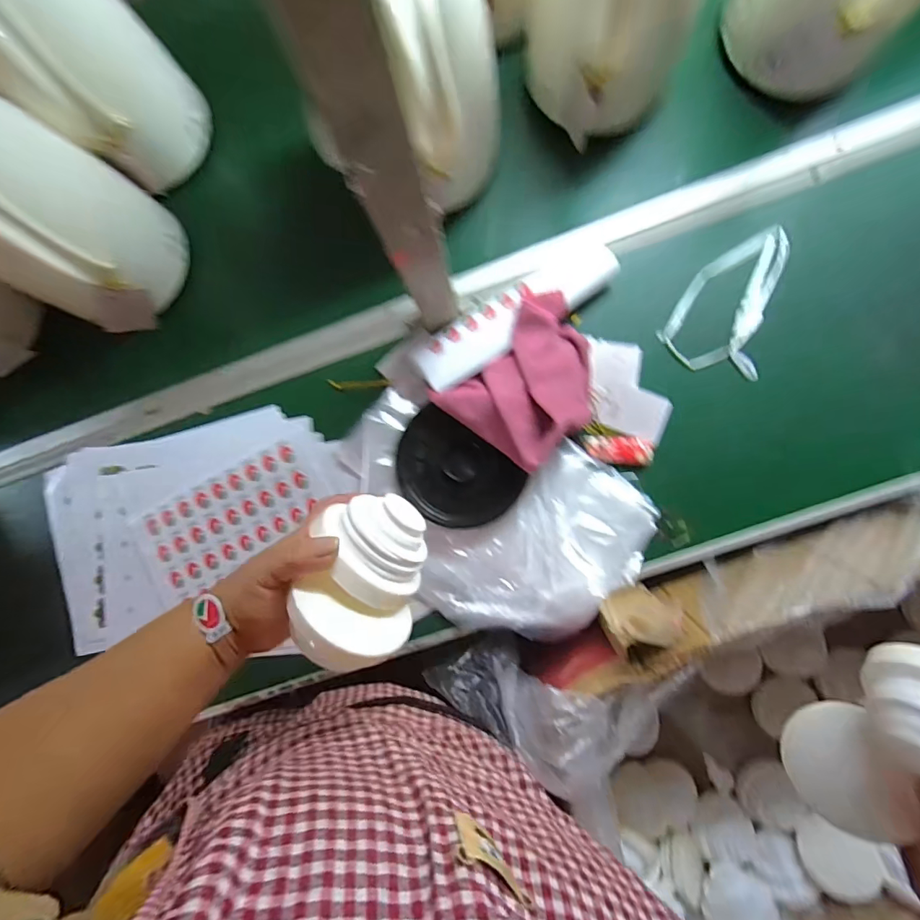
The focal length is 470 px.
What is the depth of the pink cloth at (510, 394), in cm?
47.8
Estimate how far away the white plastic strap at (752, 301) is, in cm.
49.9
